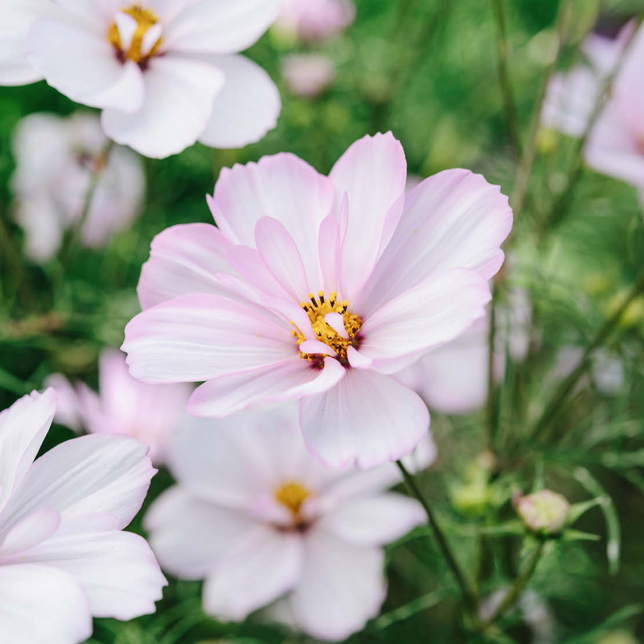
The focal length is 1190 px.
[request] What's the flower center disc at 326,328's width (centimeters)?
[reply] 1.4 cm.
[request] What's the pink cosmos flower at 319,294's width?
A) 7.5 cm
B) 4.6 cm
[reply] A
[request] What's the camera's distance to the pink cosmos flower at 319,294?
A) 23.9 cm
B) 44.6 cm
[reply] A
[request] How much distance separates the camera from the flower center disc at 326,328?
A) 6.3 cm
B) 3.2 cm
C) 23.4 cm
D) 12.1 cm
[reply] C
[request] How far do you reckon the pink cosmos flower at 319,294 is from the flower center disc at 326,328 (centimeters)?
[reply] 0.9 cm.
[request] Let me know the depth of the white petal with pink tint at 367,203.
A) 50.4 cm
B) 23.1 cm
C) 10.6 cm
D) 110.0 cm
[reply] B
